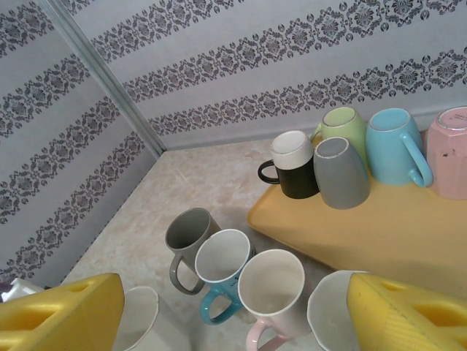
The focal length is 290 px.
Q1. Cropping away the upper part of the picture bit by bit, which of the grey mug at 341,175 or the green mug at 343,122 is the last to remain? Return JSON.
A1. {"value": "the grey mug"}

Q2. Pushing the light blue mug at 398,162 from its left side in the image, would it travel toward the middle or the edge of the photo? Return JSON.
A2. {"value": "the edge"}

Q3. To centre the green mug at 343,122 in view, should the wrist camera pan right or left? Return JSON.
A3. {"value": "right"}

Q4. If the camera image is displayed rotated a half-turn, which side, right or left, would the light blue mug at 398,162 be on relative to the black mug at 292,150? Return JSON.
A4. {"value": "left"}

